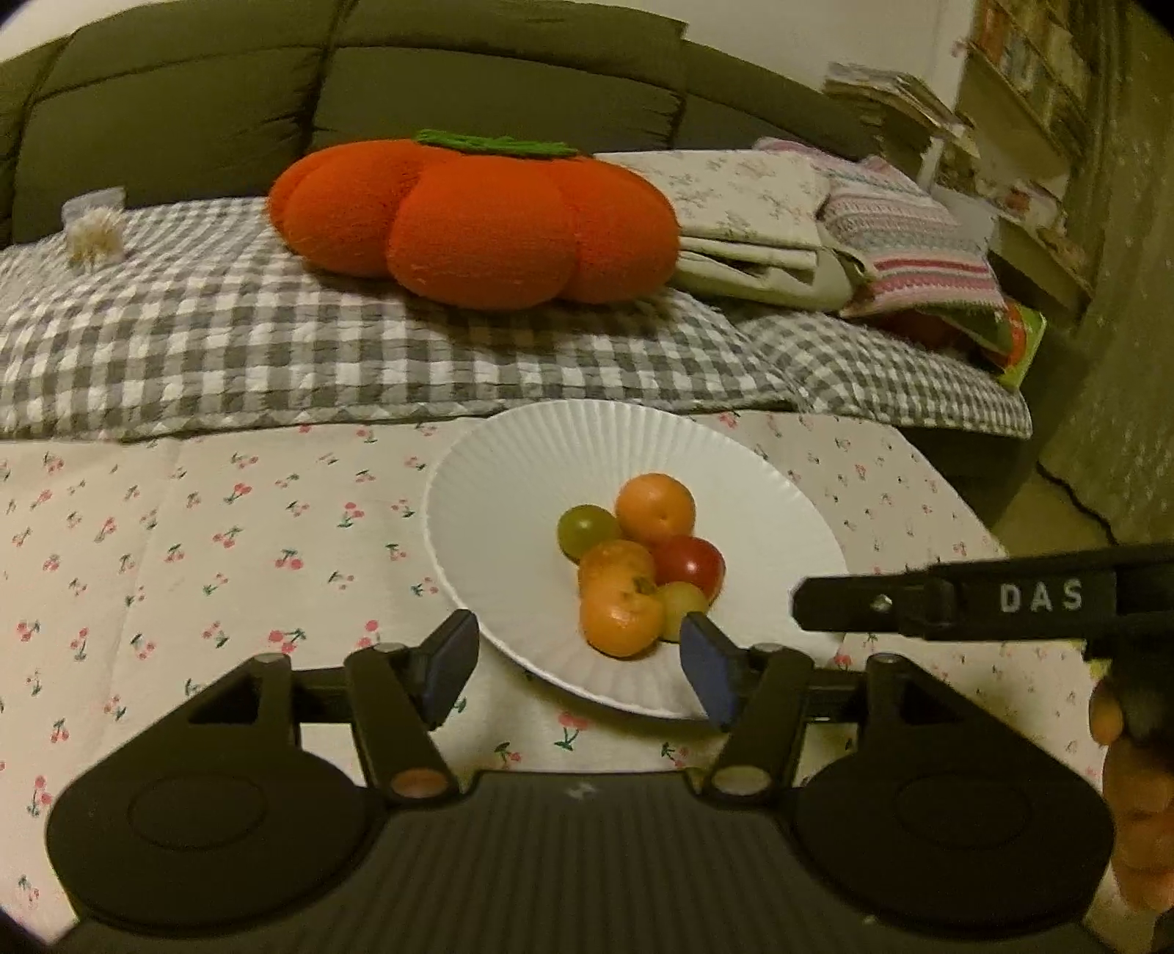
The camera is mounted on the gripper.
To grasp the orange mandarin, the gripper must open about 35 mm.
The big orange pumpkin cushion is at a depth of 317 mm.
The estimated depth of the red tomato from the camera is 256 mm.
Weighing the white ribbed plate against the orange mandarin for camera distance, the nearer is the orange mandarin.
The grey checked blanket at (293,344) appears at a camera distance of 314 mm.
